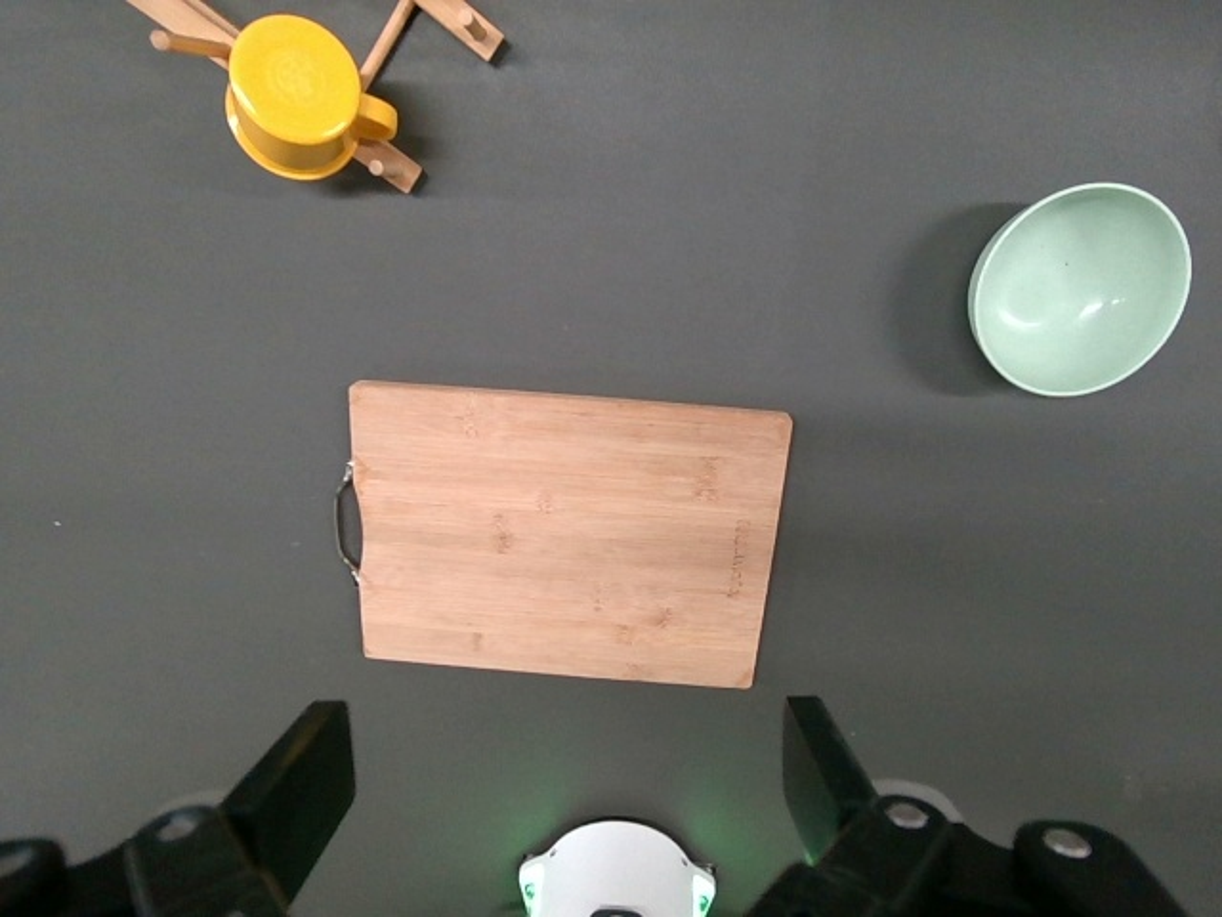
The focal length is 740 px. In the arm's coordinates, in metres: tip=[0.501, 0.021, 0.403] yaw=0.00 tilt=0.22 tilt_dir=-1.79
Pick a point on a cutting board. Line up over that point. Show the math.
Cutting board: pixel (548, 533)
Where the gripper would land: (628, 384)
Error right in the picture ≈ -0.064 m
Error up in the picture ≈ -0.116 m
Picture right, in the arm's axes = (cos(yaw), sin(yaw)) = (cos(0.00), sin(0.00)) = (1.000, 0.000)
Picture up, in the arm's axes = (-sin(yaw), cos(yaw)) = (0.000, 1.000)
Move = error right * picture right + error up * picture up = -0.064 * (1.000, 0.000) + (-0.116) * (0.000, 1.000) = (-0.064, -0.116) m
New position = tip + move = (0.501, 0.021) + (-0.064, -0.116) = (0.437, -0.095) m
Distance to move = sqrt((-0.064)^2 + (-0.116)^2) = 0.132 m
Lined up to begin with (within 0.02 m)? 0.132 >= 0.02, so no
